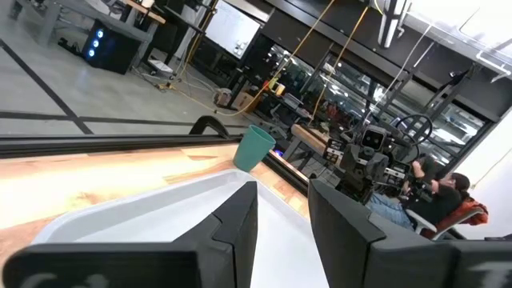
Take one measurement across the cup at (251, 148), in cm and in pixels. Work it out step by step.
Real span: about 6.8 cm
Edges: (240, 142), (263, 156)
Apparent span = sqrt((263 - 240)^2 + (156 - 142)^2) = 27 px
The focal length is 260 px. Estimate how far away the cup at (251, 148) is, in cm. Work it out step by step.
Depth = focal length * real span / apparent span = 260 * 6.8 / 27 = 65.5 cm
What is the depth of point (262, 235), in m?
0.453
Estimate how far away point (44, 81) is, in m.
2.297
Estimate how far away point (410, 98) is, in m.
4.591
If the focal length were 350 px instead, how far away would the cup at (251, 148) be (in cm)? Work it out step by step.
Depth = focal length * real span / apparent span = 350 * 6.8 / 27 = 88.1 cm
